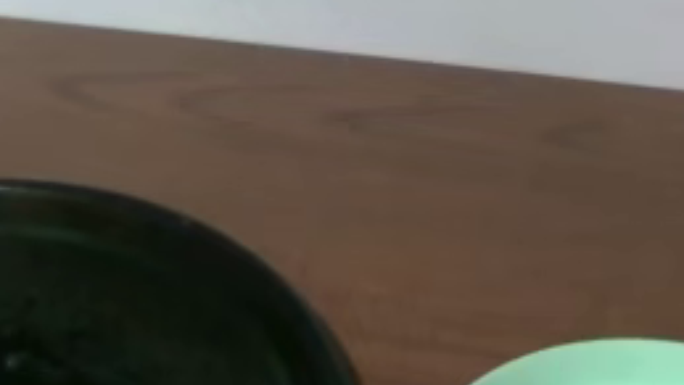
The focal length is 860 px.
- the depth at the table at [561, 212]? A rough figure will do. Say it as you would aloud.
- forty-five centimetres
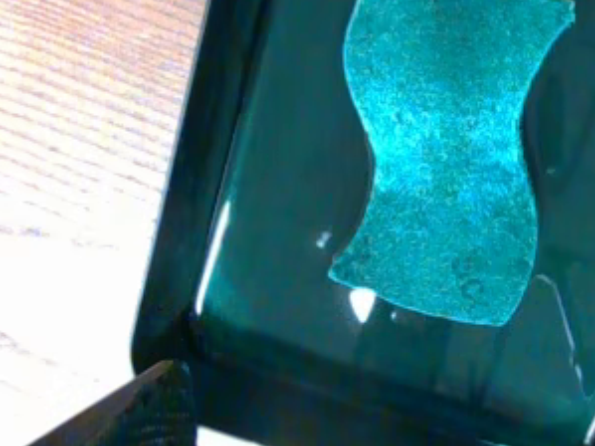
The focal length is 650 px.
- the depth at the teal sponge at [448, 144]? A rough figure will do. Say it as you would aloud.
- twenty-one centimetres
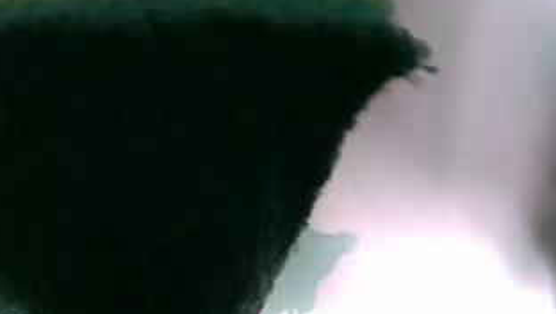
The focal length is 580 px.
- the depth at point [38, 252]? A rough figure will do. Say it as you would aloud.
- eight centimetres
